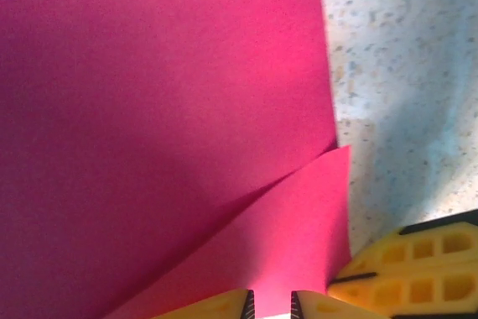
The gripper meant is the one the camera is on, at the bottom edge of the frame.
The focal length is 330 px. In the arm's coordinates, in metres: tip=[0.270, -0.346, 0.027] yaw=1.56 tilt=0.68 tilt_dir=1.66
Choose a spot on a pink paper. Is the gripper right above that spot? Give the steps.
Pink paper: pixel (286, 244)
Going straight down, the gripper lands at: (244, 279)
Error right in the image: about 0.017 m
Error up in the image: about 0.007 m
Image right, in the arm's axes = (cos(yaw), sin(yaw)) = (cos(1.56), sin(1.56)) = (0.011, 1.000)
Image up, in the arm's axes = (-sin(yaw), cos(yaw)) = (-1.000, 0.011)
Move = error right * image right + error up * image up = 0.017 * (0.011, 1.000) + 0.007 * (-1.000, 0.011) = (-0.007, 0.017) m
Goal = tip + move = (0.270, -0.346) + (-0.007, 0.017) = (0.263, -0.329) m
Length of the move = sqrt((-0.007)^2 + 0.017^2) = 0.018 m
Lined up (within 0.02 m)? 0.018 < 0.02, so yes
